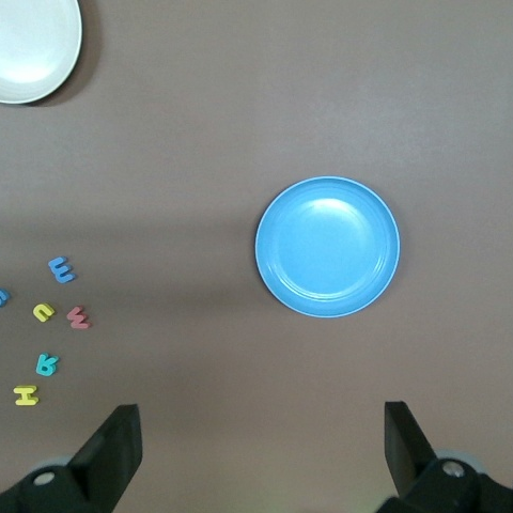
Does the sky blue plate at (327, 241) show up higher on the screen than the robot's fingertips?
yes
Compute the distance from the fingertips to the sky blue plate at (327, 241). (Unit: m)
0.435
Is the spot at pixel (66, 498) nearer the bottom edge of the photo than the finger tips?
yes
